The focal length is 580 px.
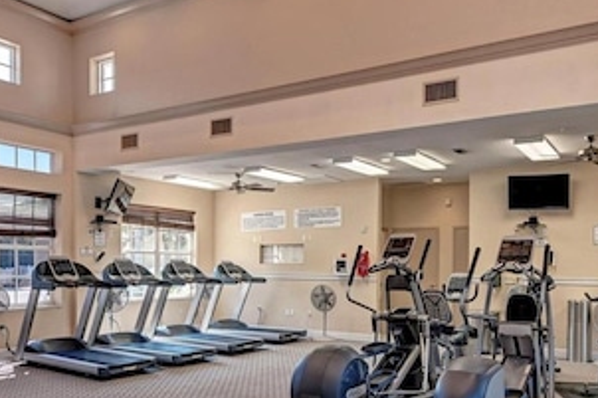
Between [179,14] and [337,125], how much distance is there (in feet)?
10.8

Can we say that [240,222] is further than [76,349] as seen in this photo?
Yes

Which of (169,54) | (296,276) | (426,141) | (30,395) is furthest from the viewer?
(296,276)

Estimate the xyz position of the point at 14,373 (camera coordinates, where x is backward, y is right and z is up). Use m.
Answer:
(-7.28, -3.51, -2.19)

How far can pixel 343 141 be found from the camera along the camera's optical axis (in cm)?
726

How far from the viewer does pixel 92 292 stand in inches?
332

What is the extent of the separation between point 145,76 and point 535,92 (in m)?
5.78

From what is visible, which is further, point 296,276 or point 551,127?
point 296,276

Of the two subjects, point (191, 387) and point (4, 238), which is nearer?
point (191, 387)

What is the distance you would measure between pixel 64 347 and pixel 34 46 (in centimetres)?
473

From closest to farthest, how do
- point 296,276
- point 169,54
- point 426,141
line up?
point 426,141, point 169,54, point 296,276

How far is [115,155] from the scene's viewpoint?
9.41 meters

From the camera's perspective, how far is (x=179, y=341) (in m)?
9.10

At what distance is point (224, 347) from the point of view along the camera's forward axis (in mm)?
8724

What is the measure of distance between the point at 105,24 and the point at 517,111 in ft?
22.1

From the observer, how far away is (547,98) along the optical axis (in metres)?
5.71

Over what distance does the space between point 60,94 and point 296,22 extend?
442cm

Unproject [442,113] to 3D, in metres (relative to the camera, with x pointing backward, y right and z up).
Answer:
(-6.38, 1.57, 0.89)

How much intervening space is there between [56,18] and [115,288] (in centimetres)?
459

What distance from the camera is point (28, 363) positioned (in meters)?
7.78

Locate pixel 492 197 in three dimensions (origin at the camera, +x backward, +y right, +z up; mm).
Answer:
(-9492, 3206, 4)

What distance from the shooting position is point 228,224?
12.4 m

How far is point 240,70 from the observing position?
8.10 meters
